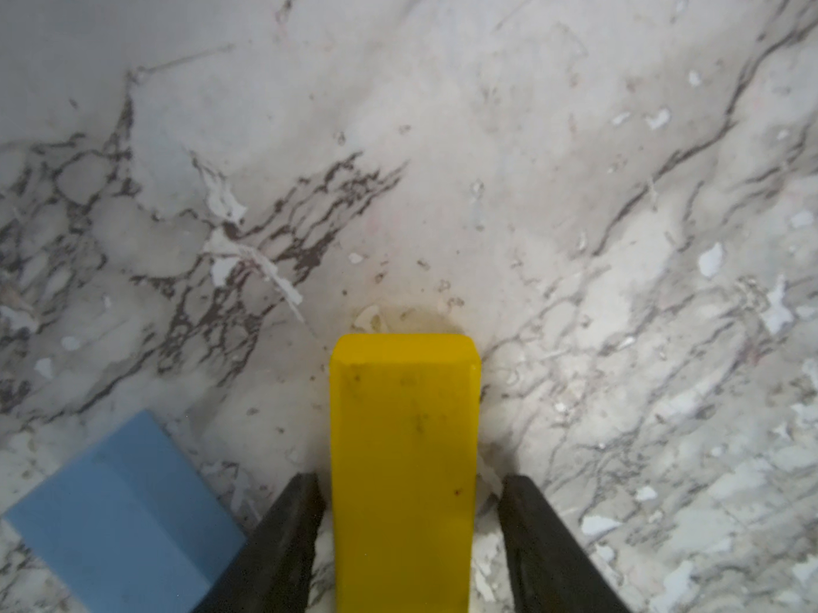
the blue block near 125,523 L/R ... left
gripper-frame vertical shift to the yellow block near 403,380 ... 1.5 inches up
